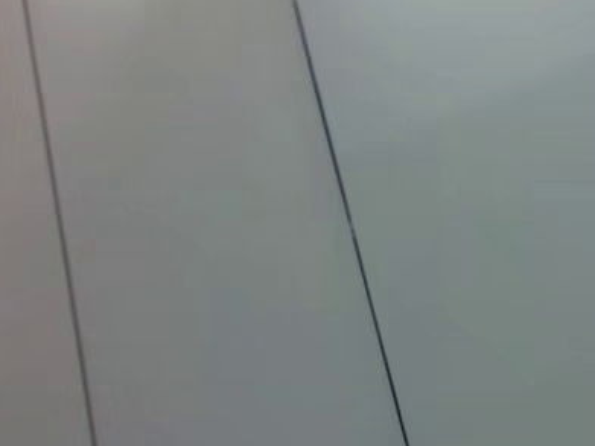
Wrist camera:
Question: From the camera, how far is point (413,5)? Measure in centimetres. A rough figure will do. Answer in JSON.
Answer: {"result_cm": 103}

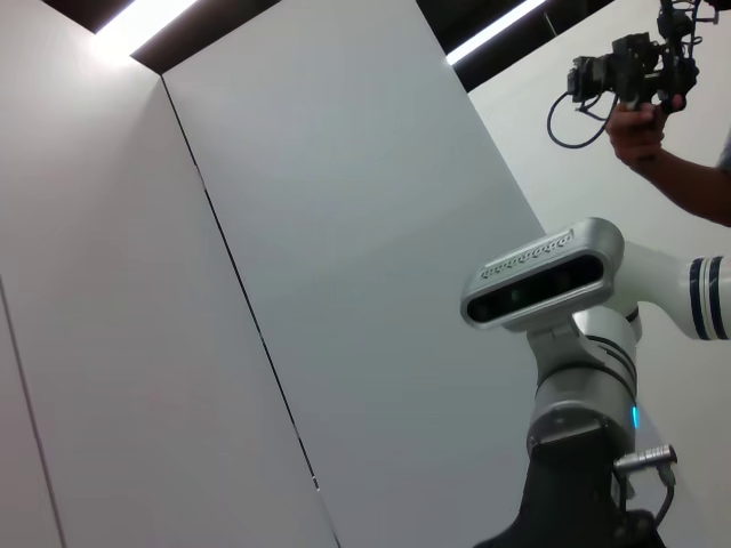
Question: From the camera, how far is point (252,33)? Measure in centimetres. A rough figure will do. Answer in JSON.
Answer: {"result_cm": 110}

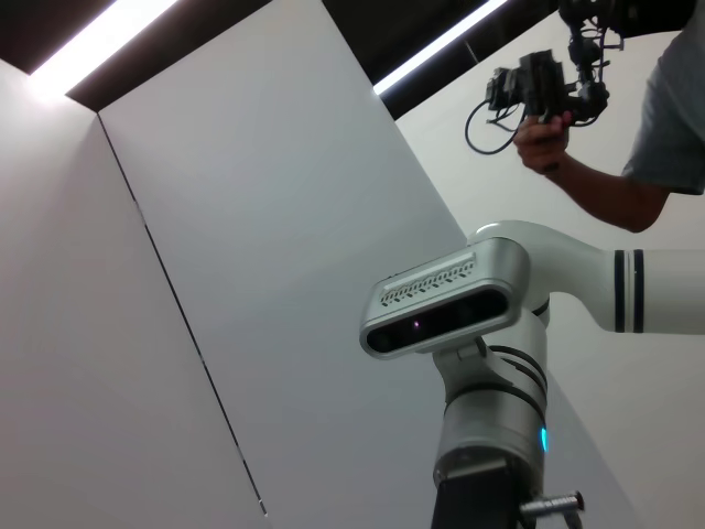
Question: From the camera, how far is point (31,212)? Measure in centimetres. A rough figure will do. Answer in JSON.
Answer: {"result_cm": 81}

